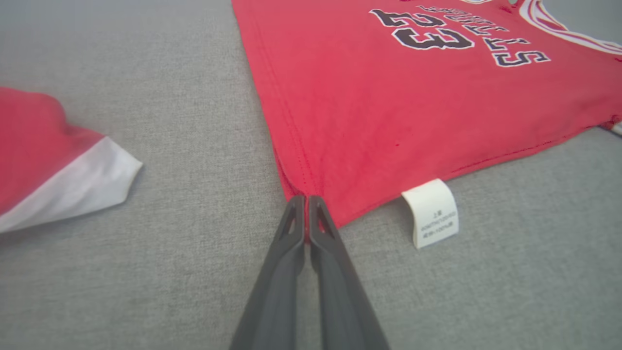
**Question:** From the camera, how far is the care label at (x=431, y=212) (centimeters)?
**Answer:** Roughly 11.5 centimeters.

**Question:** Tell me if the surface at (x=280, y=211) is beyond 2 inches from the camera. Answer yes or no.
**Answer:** Yes.

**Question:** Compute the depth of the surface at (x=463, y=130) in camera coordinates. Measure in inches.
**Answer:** Roughly 6.0 inches from the viewpoint.

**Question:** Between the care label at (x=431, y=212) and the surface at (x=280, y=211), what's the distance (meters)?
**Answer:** They're about 0.074 meters apart.

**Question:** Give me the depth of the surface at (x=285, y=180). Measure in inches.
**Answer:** It's roughly 4.8 inches from the lens.

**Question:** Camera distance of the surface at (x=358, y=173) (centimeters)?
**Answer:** Close to 13.1 centimeters.

